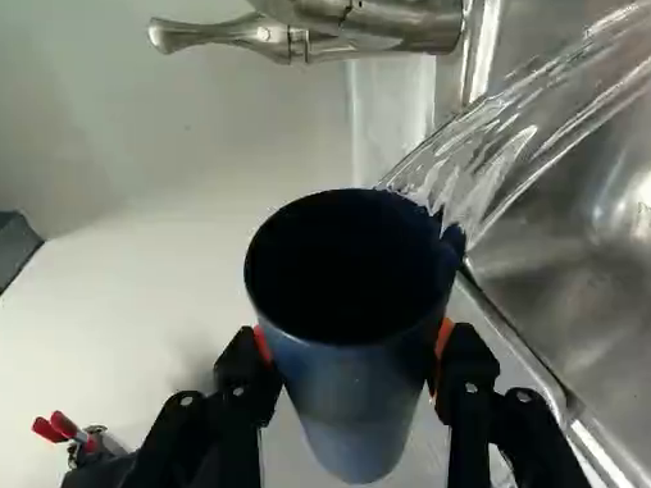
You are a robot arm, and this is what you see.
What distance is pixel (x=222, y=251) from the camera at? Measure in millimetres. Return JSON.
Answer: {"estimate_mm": 505}
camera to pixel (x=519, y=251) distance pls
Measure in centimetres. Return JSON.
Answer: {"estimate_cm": 36.7}
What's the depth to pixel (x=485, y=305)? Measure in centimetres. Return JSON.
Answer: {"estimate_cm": 31.5}
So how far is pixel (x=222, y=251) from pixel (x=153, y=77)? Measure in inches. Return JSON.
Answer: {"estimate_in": 9.6}
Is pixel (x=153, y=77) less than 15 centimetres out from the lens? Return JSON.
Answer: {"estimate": false}
